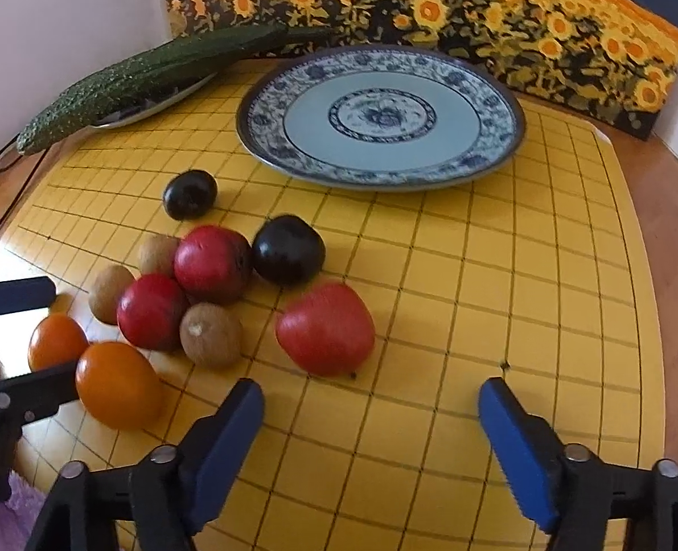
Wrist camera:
distance camera to pixel x=417, y=100 (millimetres) = 211
the red pear seen at x=325, y=328 range from camera (millimetres) = 105
the red pear seen at x=325, y=328–pixel x=420, y=515 distance (millimetres) = 72
pixel x=428, y=257 observed depth (millimetres) = 149
distance camera to pixel x=433, y=108 (millimetres) = 205
